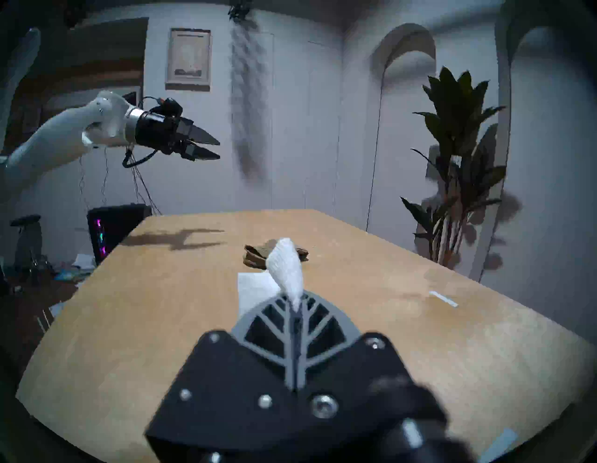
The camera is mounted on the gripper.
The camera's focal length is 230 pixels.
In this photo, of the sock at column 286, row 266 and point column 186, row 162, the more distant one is point column 186, row 162.
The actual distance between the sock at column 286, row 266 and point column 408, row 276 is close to 0.31 metres.
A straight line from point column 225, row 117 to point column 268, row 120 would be 0.43 metres long.
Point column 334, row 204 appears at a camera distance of 2.78 metres.
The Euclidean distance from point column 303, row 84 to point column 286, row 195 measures 1.20 metres.
